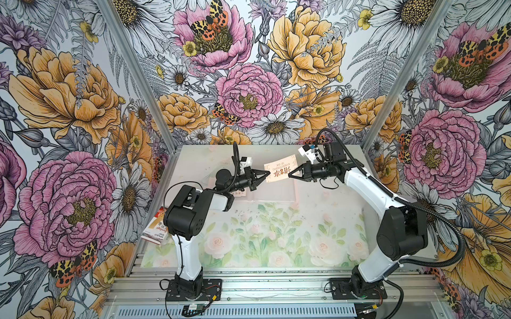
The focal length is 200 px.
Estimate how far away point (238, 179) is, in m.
0.822
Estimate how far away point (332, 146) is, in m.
0.708
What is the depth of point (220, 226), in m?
0.921
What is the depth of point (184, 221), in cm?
52.7
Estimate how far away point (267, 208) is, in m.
0.979
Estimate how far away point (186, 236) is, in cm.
53.7
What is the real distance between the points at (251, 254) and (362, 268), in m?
0.416
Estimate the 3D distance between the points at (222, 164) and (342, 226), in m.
0.695
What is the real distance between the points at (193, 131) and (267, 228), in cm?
70.6
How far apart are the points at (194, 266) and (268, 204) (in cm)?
44.8
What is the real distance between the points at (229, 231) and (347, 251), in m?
0.515
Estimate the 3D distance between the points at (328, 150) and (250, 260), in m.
0.536
